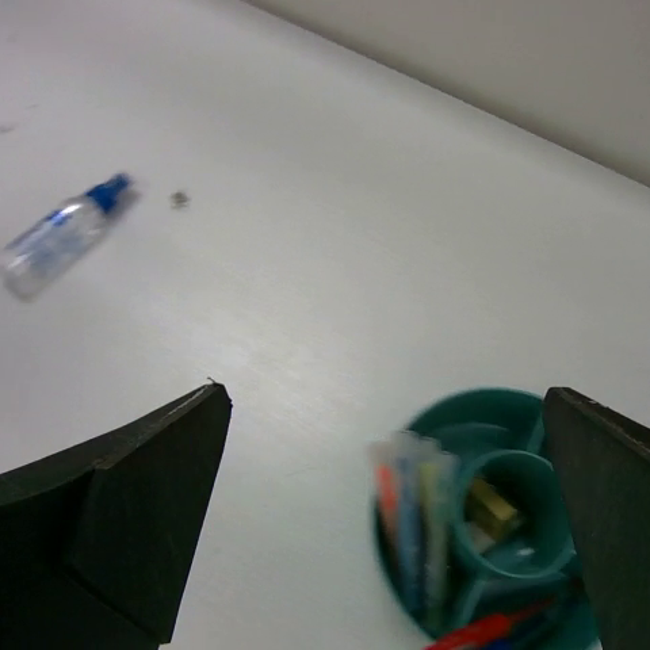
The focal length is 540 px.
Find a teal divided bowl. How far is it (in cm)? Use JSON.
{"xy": [490, 427], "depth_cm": 36.4}
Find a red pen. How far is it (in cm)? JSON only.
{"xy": [490, 629], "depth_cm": 26.5}
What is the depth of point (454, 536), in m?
0.276
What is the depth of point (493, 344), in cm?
43.4
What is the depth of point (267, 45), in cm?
57.5
